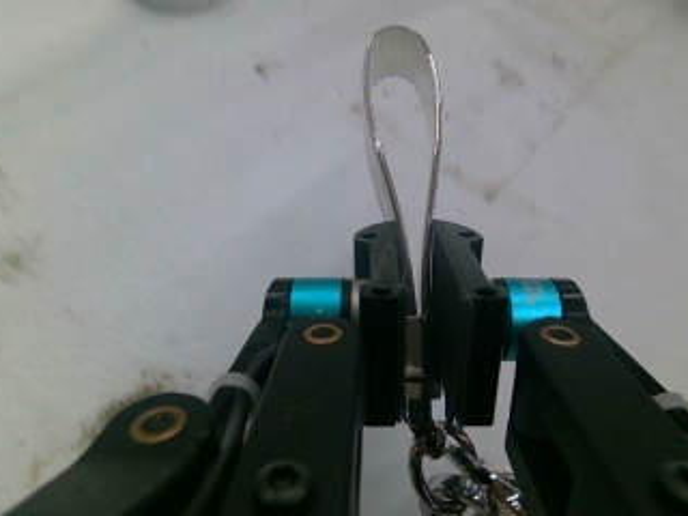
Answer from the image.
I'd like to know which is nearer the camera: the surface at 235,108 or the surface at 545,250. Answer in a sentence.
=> Comparing the surface at 235,108 and the surface at 545,250, the smaller distance from the camera belongs to the surface at 545,250.
